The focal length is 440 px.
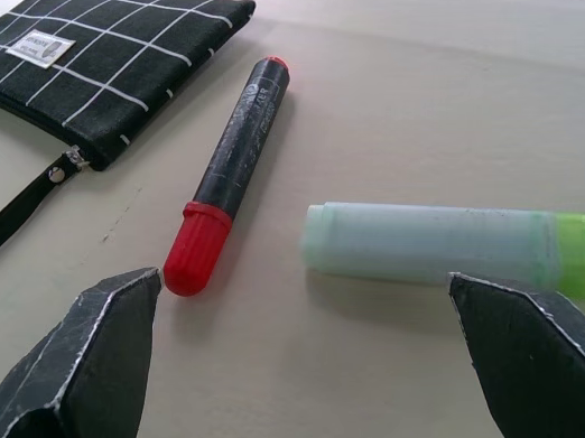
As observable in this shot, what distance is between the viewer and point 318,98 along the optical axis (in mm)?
209

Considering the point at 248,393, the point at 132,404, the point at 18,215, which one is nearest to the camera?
the point at 132,404

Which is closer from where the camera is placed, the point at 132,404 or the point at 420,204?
the point at 132,404

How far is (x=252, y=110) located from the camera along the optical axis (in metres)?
0.196

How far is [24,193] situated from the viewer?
20.2 centimetres

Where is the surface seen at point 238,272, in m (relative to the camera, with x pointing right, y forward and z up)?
(-0.020, 0.162, -0.020)

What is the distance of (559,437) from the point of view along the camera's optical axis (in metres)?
0.067

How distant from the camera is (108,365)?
0.215 ft

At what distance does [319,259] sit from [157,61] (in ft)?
0.484

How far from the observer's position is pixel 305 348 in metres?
0.139

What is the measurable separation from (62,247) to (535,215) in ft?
0.594

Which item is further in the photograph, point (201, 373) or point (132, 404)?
point (201, 373)

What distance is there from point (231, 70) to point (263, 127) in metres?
0.060

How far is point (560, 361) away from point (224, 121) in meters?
0.181

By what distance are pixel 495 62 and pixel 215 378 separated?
0.179m

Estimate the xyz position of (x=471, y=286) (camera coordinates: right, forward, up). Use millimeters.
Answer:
(38, 95, -14)

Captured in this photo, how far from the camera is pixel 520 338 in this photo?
3.01 inches

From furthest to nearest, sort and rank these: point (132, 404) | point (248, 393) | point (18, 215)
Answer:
point (18, 215)
point (248, 393)
point (132, 404)

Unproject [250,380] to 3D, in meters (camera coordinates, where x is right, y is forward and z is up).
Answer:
(-0.013, 0.136, -0.050)

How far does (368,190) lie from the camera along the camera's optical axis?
171 mm

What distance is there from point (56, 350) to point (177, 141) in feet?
0.536

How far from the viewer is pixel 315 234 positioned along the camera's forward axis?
15.3cm

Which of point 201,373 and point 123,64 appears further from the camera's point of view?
point 123,64
